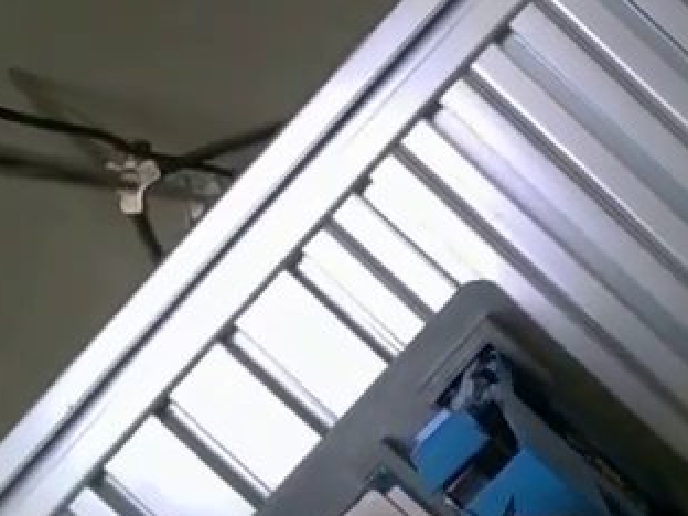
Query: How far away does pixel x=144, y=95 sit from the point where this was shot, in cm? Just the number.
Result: 118
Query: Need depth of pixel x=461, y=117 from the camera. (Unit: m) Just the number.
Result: 0.35
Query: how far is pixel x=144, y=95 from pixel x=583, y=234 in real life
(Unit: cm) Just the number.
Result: 93
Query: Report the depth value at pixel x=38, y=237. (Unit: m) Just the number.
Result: 1.21
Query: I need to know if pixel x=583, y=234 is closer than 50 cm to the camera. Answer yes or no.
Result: yes
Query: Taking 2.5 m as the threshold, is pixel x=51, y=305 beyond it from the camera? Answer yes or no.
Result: no
